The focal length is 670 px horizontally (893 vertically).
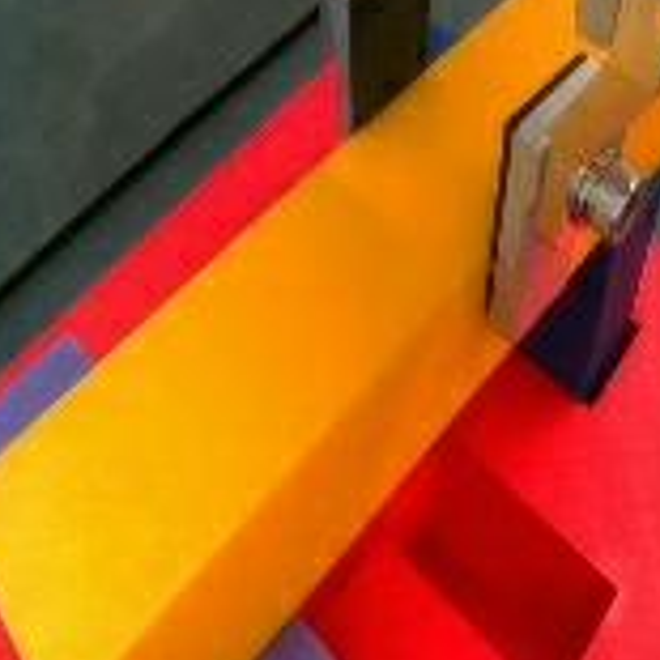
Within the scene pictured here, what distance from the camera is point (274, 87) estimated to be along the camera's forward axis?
1.303 ft

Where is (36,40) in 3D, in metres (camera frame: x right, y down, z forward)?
(-0.144, -0.107, 0.350)

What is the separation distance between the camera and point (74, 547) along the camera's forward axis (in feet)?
0.338

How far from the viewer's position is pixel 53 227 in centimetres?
35.1

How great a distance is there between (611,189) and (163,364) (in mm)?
77

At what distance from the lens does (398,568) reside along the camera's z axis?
194 mm

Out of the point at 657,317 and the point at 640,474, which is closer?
the point at 640,474

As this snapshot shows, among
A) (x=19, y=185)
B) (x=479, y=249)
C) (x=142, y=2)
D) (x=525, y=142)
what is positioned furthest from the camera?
(x=142, y=2)

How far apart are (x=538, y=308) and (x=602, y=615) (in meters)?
0.102

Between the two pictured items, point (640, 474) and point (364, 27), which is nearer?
point (364, 27)

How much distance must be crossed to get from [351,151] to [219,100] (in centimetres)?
27.7

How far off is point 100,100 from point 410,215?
0.278 meters

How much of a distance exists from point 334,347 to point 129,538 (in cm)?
4.0

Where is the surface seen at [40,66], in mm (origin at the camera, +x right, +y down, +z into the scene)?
(-142, -98, 350)

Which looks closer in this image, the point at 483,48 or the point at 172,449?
the point at 172,449

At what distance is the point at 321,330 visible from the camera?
118mm

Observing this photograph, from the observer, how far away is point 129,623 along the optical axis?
9.7cm

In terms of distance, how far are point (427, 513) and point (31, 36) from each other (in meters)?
0.266

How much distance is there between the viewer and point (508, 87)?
145mm

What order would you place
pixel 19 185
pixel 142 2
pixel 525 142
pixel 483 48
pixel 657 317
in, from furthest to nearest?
pixel 142 2
pixel 19 185
pixel 657 317
pixel 483 48
pixel 525 142

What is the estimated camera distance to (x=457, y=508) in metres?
0.228

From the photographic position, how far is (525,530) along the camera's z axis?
0.669 ft

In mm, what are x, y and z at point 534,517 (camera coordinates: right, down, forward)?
(63, 43, 197)
